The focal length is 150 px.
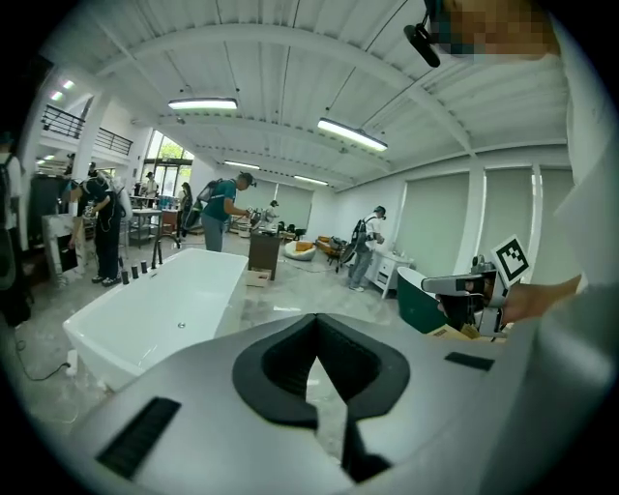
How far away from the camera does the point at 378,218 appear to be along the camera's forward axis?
2687 mm

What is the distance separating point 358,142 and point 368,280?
3108 millimetres

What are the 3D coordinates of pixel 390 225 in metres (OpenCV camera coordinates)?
(1.962, -0.440, 3.360)

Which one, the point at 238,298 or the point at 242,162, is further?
the point at 242,162

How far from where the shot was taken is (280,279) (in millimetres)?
2589

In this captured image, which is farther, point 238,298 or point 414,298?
point 414,298

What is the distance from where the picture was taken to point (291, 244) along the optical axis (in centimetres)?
453.9

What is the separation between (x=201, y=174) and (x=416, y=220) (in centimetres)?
689.9

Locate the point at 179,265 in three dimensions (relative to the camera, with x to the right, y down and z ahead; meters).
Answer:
(-1.175, 0.197, 1.039)

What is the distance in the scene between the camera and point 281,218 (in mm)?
5610

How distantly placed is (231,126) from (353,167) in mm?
3339

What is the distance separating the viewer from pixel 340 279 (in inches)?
127.39

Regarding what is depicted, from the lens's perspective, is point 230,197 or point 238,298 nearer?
point 238,298

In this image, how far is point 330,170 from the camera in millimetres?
4594

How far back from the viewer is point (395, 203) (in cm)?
327.4

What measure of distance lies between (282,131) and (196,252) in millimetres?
2643

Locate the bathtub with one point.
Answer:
(165,310)

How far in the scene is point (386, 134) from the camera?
2114 mm
